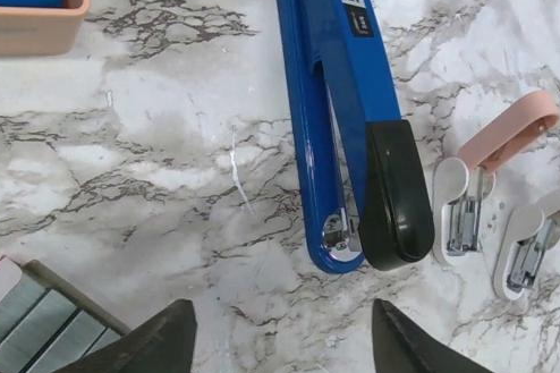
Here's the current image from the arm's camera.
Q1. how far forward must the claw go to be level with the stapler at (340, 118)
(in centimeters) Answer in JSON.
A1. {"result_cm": 10.6}

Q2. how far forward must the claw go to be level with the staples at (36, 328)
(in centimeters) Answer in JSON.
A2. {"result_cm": 1.5}

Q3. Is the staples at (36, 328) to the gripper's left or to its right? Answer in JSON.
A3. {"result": "left"}

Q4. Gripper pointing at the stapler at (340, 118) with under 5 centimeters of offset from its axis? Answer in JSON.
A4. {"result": true}

